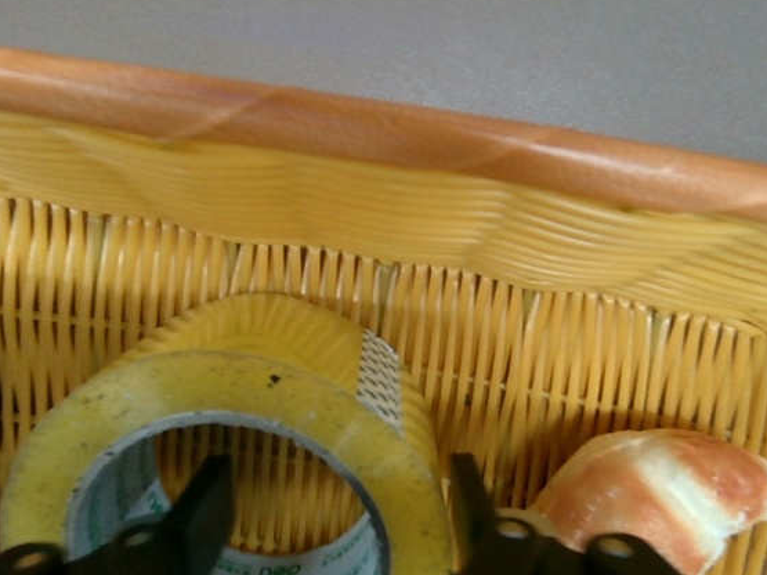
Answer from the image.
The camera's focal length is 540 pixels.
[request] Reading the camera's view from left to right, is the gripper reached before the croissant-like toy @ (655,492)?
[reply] Yes
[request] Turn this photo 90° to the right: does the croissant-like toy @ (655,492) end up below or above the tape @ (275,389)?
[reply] Below
